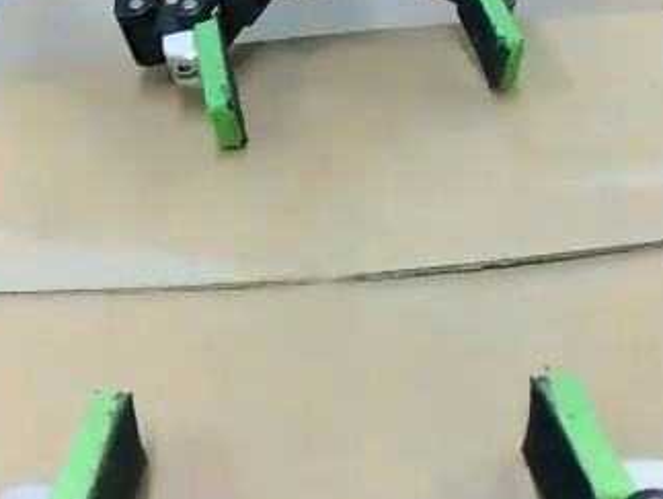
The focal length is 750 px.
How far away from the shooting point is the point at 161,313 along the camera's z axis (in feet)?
0.58

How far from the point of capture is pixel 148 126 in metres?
0.24

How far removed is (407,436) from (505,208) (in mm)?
69

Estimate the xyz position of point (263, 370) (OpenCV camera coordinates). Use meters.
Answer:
(-0.014, 0.026, 0.160)

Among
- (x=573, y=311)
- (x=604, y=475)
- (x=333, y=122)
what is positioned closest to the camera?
(x=604, y=475)

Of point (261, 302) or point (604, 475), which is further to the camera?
point (261, 302)

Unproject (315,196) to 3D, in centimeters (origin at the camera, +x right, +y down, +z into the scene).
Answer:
(-0.4, -1.4, 19.8)

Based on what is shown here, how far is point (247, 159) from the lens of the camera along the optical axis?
8.42 inches

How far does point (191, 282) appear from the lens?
0.596 feet

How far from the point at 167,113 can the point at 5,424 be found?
122mm

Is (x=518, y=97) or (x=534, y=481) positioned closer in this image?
(x=534, y=481)

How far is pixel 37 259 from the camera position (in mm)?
196

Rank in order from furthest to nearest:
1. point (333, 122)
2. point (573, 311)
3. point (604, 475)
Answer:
point (333, 122) > point (573, 311) > point (604, 475)

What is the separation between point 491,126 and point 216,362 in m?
0.10

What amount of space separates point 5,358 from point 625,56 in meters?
0.21

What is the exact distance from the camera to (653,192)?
0.18 meters

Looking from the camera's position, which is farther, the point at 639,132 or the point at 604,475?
the point at 639,132

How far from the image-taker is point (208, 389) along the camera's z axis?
0.16 m

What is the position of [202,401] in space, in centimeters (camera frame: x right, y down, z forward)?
(-2.7, 3.3, 15.6)

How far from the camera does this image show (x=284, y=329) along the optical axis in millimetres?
167

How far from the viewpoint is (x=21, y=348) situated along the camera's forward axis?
175 mm

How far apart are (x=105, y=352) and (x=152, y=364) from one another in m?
0.01

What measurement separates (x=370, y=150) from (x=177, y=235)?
58 mm
